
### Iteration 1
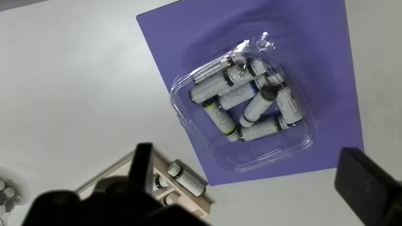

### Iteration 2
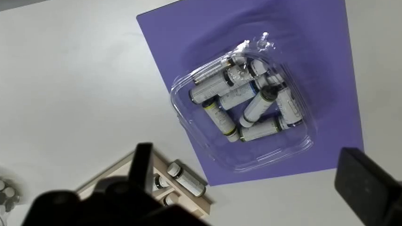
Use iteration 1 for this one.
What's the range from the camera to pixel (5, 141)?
Roughly 25.4 inches.

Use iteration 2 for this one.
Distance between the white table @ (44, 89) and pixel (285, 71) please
Roughly 15.4 inches.

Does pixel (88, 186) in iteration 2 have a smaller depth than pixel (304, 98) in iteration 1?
No.

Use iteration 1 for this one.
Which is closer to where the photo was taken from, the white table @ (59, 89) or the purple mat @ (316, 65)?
The purple mat.

